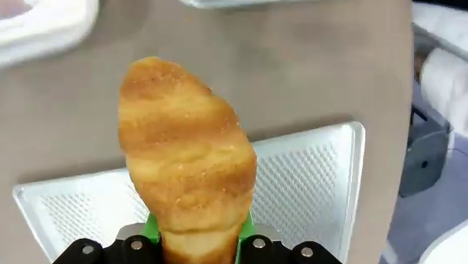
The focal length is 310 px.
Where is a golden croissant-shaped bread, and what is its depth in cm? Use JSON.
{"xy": [190, 154], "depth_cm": 10.5}
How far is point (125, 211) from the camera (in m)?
0.331
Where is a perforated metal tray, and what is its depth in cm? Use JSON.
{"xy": [310, 169], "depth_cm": 33.2}
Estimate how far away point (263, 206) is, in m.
0.345
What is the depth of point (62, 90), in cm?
27.8
